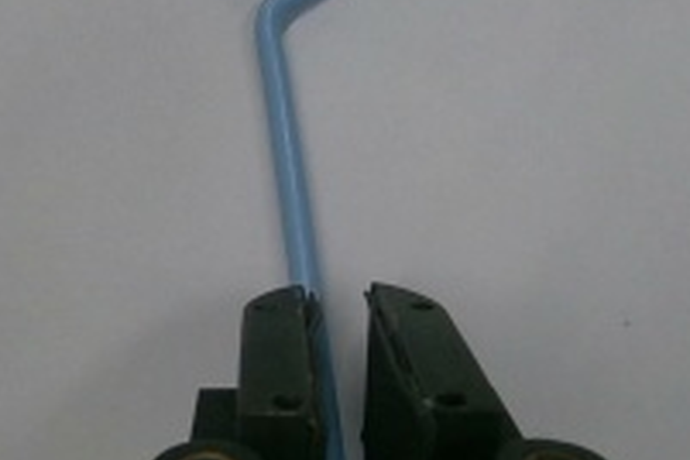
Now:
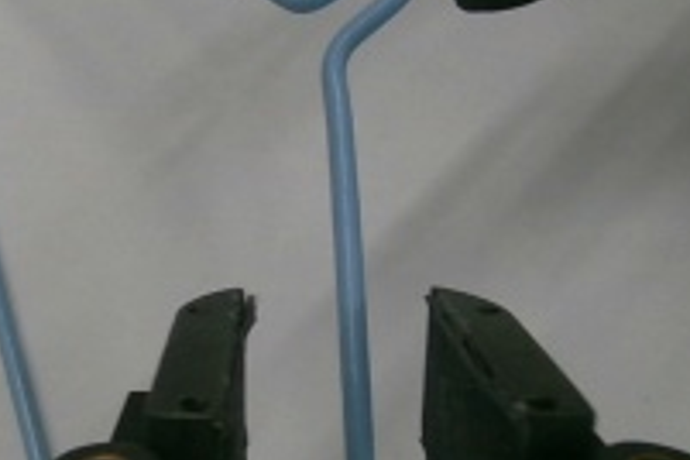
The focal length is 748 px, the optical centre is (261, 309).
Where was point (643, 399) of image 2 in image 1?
[647, 320]
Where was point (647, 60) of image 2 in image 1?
out of view
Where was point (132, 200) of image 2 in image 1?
out of view
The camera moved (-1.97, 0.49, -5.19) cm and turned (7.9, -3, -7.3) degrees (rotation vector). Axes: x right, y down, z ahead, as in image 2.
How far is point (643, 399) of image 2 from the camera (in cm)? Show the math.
Match in image 1: (647, 320)
Lens distortion: small
Without the rotation = (647, 320) rotated by (-7.9, 3, 7.3) degrees = (693, 480)
Shift in y = 480 - 399 = 81 px
Pixels from centre = 480 - 309 = 171 px
Depth = (focal length * move down - pixels from centre * move ahead) / shift = (748 * 0.49 - 171 * (-5.19)) / 81 = (366.52 - (-887.49)) / 81 = 1254.01 / 81 = 15.5 cm
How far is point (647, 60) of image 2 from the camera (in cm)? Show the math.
Match in image 1: out of view, so can't triangulate
Depth ≈ 18.8 cm
